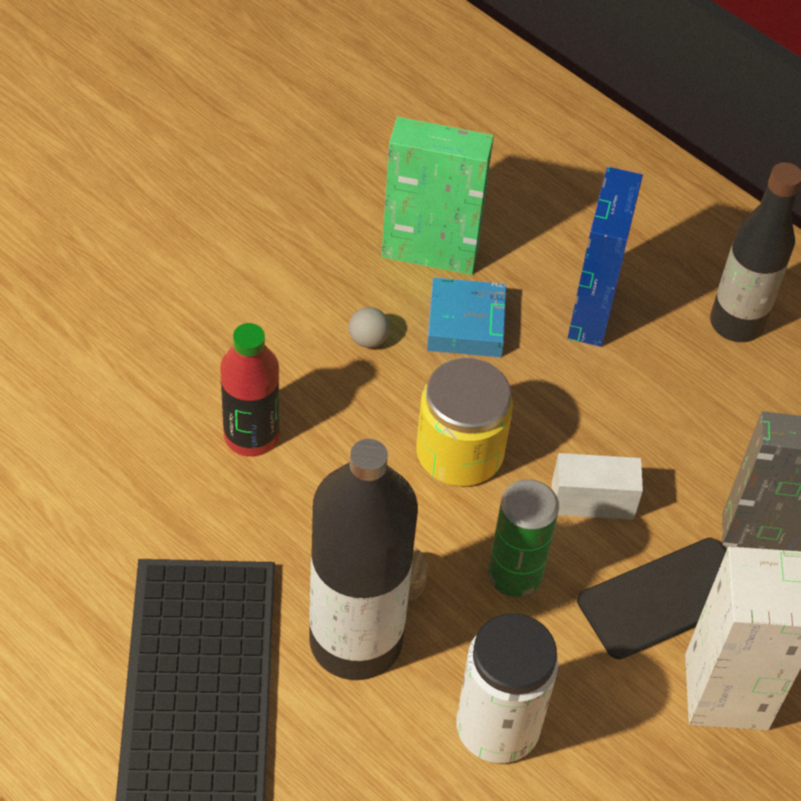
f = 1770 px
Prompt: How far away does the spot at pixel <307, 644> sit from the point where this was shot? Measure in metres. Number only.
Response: 1.65

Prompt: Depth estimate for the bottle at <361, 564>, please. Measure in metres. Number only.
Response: 1.46

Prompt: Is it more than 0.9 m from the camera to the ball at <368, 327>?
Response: Yep.

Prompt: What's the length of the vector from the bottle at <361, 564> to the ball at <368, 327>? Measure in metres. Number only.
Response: 0.42

